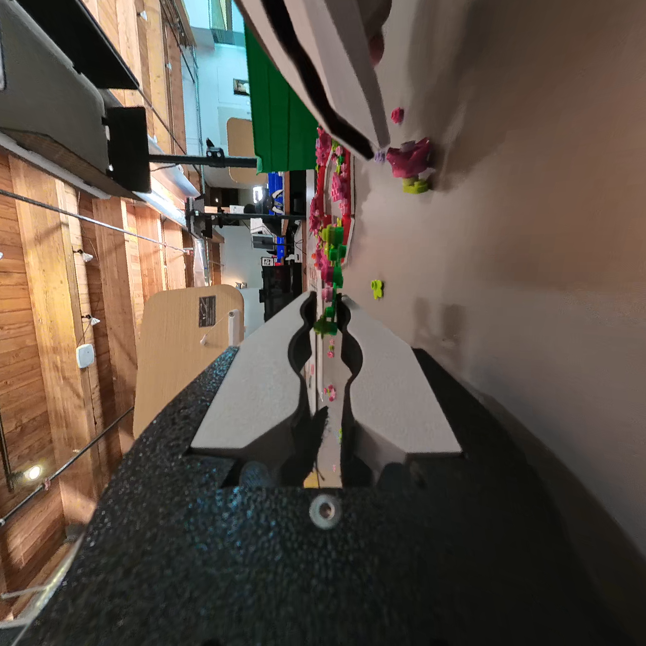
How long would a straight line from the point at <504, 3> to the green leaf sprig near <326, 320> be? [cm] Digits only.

12.2

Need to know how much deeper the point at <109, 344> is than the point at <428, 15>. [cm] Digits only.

410.4

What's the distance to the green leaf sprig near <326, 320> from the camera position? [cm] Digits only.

12.4

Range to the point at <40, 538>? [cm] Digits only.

295.3

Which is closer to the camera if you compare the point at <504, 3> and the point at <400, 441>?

point at <400, 441>

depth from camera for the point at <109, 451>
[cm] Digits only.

414.5

